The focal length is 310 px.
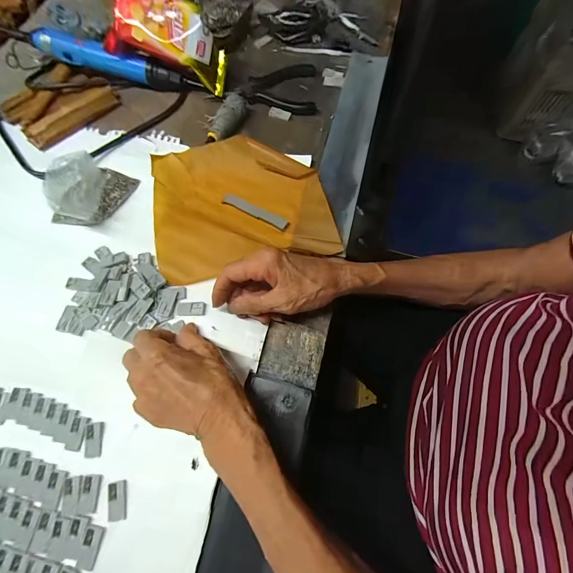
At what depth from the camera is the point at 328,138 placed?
15.79 inches

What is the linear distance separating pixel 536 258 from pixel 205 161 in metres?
0.37

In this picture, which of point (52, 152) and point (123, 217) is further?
point (52, 152)

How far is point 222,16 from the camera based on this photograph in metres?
0.48

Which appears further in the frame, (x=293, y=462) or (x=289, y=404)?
(x=289, y=404)

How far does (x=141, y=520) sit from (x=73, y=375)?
0.482 feet

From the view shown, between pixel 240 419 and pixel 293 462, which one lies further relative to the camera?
pixel 293 462

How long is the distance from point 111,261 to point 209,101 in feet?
0.88

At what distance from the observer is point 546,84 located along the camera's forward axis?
1106 mm

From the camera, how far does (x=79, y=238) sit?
1.183ft

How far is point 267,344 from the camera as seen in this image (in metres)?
0.30

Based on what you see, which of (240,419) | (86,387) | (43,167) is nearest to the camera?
(240,419)

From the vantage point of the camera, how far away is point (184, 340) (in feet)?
0.89

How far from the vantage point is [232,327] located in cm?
30.2

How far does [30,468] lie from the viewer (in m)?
0.27

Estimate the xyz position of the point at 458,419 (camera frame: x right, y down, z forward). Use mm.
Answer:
(150, 116, 269)

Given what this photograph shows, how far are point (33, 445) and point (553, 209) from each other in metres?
1.59

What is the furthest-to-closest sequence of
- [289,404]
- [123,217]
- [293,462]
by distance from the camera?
[123,217] → [289,404] → [293,462]

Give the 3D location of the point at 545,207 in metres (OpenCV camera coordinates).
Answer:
(0.973, -0.296, 1.161)

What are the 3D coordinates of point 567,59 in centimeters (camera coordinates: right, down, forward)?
(94.9, -76.7, 104.6)

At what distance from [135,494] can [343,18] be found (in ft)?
2.27

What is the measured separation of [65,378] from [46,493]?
0.311 ft

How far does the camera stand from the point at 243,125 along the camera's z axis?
431mm
